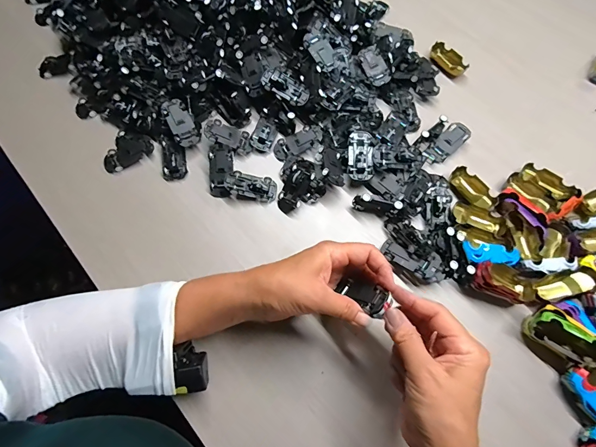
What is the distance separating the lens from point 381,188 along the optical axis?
42.8 centimetres

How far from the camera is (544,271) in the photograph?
38.3 cm

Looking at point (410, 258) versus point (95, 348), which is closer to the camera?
point (95, 348)

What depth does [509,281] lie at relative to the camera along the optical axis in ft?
1.28

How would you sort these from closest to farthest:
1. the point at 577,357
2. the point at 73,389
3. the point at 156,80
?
the point at 73,389 < the point at 577,357 < the point at 156,80

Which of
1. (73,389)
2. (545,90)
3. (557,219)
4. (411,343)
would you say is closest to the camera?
(411,343)

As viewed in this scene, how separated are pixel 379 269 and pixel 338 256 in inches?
1.62

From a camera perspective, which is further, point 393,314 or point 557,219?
point 557,219

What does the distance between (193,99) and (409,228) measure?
0.33 metres

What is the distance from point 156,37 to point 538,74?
0.58 m

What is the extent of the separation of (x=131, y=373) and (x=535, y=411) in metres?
0.41

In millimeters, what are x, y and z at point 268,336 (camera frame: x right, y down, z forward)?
(-32, 121, 361)

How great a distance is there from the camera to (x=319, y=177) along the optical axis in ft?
1.37

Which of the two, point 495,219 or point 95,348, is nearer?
point 95,348

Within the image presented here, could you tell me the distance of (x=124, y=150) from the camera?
43.9 cm

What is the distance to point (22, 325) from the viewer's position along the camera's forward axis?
302 mm

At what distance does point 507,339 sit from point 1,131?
72.6 centimetres

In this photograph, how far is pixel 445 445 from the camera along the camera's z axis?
0.24m

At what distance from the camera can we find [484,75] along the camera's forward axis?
52.5cm

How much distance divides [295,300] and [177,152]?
0.879ft

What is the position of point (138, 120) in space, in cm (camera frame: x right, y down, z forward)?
(-21.2, -13.6, 44.6)

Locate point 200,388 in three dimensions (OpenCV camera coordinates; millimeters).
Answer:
(-93, 157, 320)

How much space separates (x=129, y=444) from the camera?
0.761ft
